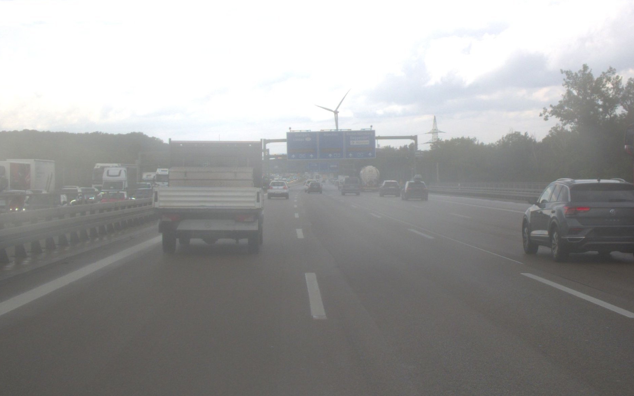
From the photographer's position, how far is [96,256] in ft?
71.9

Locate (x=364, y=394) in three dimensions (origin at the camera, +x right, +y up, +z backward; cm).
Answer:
(33, -136, -810)

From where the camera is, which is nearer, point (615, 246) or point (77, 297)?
point (77, 297)

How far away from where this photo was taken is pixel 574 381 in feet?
28.2

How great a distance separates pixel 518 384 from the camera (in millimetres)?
8532

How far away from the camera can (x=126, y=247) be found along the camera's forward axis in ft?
81.6

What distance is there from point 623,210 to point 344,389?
12.3 meters

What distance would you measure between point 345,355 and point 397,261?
10.7 metres

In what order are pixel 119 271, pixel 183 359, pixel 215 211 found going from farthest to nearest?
pixel 215 211 > pixel 119 271 > pixel 183 359

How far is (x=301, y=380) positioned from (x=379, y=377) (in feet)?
1.95

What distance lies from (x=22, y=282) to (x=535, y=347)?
8.50m

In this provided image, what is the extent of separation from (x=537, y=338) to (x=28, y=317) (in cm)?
531

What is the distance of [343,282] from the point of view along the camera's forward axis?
655 inches

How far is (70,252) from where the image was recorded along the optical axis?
21729 millimetres

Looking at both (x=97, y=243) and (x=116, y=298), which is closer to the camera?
(x=116, y=298)

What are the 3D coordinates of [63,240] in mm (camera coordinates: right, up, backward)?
(-5162, -856, -23720)

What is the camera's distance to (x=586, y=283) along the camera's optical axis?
54.3ft

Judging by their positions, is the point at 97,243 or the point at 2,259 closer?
the point at 2,259

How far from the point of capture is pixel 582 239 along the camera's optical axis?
20.0 meters

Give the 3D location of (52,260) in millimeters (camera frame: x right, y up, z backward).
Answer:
(-4422, -1043, -19413)

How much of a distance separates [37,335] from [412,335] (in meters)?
3.61

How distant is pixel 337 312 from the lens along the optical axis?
42.1 feet

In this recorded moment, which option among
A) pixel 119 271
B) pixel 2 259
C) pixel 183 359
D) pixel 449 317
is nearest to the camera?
pixel 183 359
